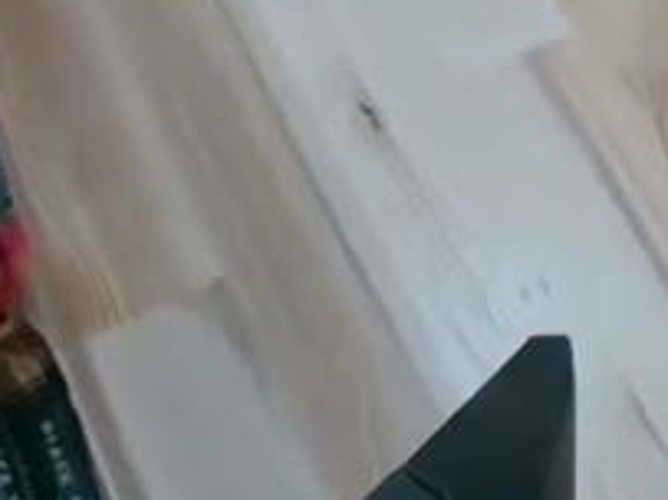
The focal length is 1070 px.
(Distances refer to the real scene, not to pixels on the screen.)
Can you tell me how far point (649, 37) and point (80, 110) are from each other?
17.7 centimetres

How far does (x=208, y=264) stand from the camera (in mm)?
316

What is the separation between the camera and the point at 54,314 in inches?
12.31

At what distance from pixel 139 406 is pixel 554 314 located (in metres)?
0.116

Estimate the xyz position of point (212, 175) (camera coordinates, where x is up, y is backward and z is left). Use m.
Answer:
(0.022, -0.326, 0.033)

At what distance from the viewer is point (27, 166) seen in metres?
0.329

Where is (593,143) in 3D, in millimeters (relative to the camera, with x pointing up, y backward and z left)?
(33, -325, -81)

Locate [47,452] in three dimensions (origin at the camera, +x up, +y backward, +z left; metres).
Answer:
(-0.040, -0.234, 0.056)

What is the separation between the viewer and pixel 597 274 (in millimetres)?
310

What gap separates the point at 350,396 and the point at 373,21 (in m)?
0.120

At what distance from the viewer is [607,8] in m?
0.341

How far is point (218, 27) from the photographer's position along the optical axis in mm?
343

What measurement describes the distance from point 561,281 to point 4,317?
148 millimetres

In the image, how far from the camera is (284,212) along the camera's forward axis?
321mm

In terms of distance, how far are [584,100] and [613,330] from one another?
0.075 meters

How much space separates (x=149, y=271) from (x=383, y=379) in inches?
2.84

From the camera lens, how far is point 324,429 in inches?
11.78

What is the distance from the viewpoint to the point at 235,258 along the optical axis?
317 mm
